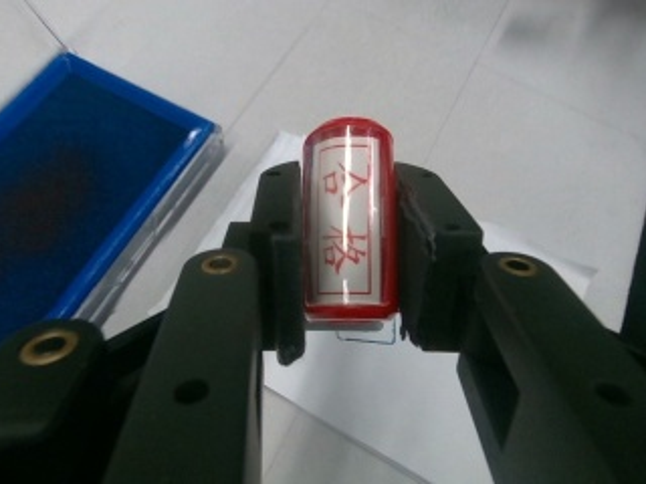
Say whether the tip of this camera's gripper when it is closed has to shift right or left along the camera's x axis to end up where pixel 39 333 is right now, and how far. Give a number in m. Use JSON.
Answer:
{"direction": "left", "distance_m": 0.044}

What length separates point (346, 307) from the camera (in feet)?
0.314

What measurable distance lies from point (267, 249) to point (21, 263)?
0.132 metres

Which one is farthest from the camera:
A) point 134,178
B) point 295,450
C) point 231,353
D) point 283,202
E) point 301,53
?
point 301,53

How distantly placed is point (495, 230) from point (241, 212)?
11.6 cm

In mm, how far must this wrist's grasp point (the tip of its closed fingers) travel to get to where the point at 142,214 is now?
102

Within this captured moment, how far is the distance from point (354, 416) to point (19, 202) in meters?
0.157

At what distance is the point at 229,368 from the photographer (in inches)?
2.26

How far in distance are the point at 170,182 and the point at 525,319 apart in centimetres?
15.4

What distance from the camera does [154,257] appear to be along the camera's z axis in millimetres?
184

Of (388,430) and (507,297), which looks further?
(388,430)

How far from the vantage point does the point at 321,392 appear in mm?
168

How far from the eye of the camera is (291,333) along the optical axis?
90 mm

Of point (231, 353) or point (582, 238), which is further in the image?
point (582, 238)

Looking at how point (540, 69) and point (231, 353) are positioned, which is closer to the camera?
point (231, 353)

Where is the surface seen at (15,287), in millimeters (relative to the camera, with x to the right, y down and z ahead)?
(-115, 17, 160)

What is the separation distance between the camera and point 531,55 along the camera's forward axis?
0.254 meters

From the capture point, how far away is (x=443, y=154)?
21.9cm

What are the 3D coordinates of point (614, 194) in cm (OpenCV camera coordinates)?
(14.6, -2.4, 22.1)

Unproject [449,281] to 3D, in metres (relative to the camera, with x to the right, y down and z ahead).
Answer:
(0.024, 0.008, 0.085)

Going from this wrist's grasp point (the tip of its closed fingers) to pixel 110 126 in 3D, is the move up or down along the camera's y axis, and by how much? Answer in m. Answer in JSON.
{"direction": "up", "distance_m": 0.047}

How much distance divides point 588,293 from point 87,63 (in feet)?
0.822

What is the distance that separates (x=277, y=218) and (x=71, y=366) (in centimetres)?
4.4

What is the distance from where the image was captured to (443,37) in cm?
25.2

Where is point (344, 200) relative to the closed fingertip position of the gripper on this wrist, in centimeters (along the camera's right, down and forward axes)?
(0.2, -0.5, -0.9)

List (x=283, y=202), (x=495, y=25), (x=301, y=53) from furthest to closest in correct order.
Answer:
(x=495, y=25)
(x=301, y=53)
(x=283, y=202)

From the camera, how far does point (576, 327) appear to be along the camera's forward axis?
6.5 centimetres
